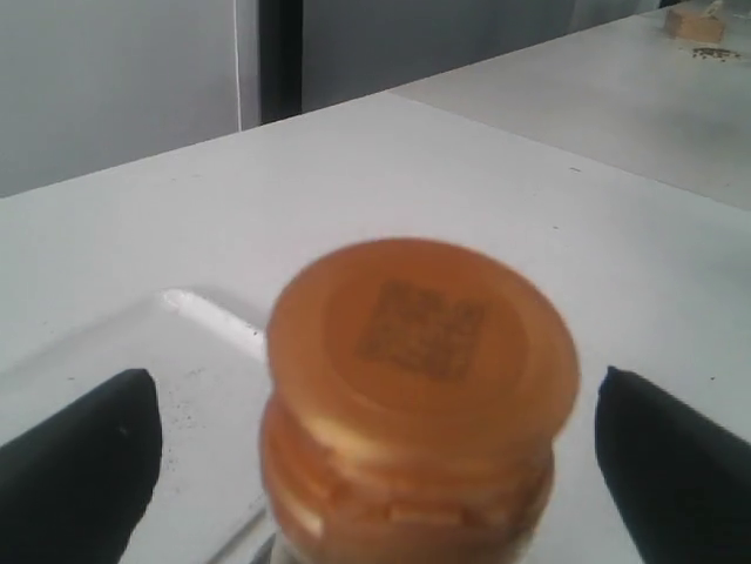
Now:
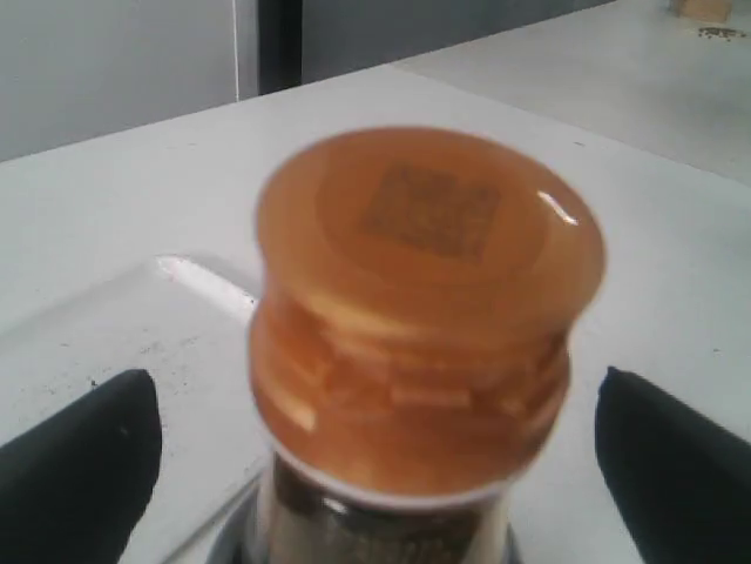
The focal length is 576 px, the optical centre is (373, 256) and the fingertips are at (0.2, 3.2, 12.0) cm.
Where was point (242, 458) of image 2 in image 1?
[245, 493]
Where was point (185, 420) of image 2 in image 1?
[190, 455]
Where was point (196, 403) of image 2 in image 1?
[200, 437]
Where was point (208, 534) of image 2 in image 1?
out of view
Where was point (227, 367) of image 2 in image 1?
[231, 400]
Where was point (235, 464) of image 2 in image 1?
[239, 500]
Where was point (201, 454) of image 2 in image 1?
[205, 489]
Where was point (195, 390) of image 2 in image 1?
[200, 425]
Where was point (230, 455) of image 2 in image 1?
[234, 490]
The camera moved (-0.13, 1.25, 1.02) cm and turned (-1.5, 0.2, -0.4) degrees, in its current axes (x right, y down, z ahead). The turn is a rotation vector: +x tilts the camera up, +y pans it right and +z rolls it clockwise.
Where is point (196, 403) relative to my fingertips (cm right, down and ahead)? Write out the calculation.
Match in image 1: (200, 437)
Lens distortion: small, but the point shifts too little to triangulate reliably
Depth by eye ≈ 34.4 cm
Right of the camera = (x - centre x) · depth / focal length = (196 - 373) · 34.4 / 576 = -10.6 cm
Down from the camera = (y - centre y) · depth / focal length = (403 - 256) · 34.4 / 576 = 8.8 cm
From the fingertips = (right, down, depth) - fingertips = (-10.6, 8.8, 34.4) - (0.2, 3.2, 12.0) = (-10.8, 5.6, 22.4) cm
Between the fingers? no
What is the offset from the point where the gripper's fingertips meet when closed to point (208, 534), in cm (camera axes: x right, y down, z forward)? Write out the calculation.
Match in image 1: out of view, so can't triangulate
Depth by eye ≈ 28.1 cm
Right of the camera ≈ -8.0 cm
Down from the camera ≈ 13.4 cm
From the fingertips = (right, down, depth) - fingertips = (-8.0, 13.4, 28.1) - (0.2, 3.2, 12.0) = (-8.2, 10.2, 16.1) cm
Between the fingers? no
